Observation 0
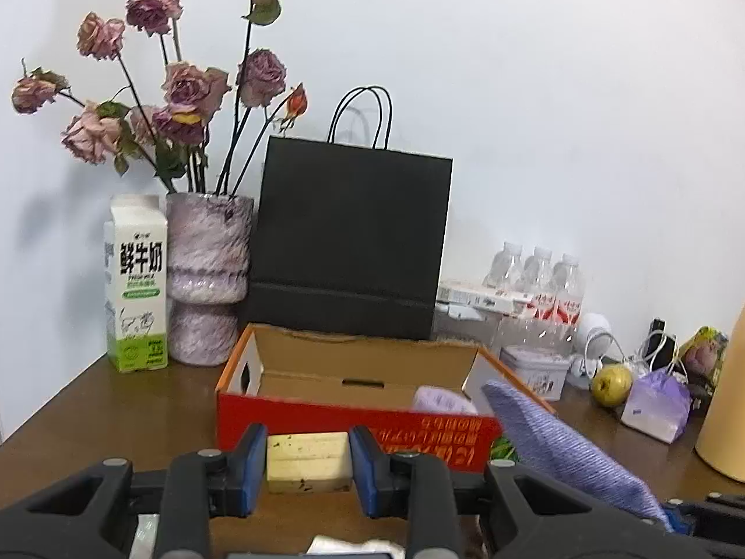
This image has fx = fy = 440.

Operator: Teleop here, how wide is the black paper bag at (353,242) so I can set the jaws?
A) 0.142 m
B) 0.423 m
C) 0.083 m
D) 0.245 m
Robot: D
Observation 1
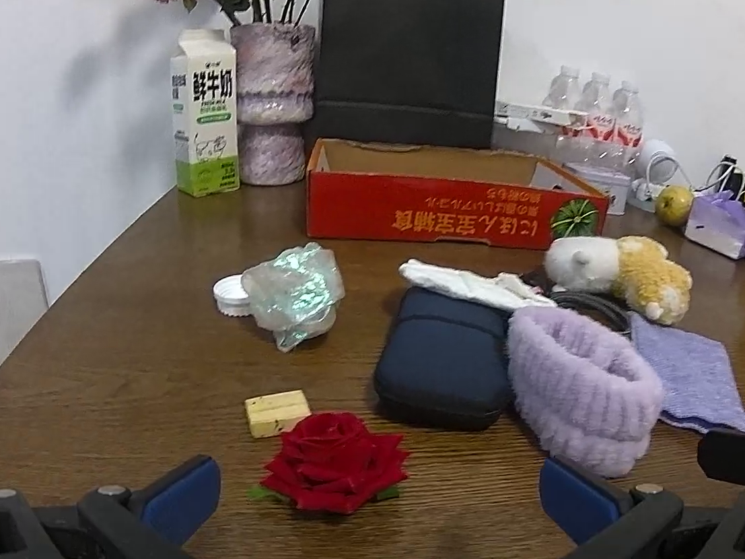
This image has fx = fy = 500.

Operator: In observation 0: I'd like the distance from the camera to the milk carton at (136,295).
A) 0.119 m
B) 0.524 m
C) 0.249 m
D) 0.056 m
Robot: B
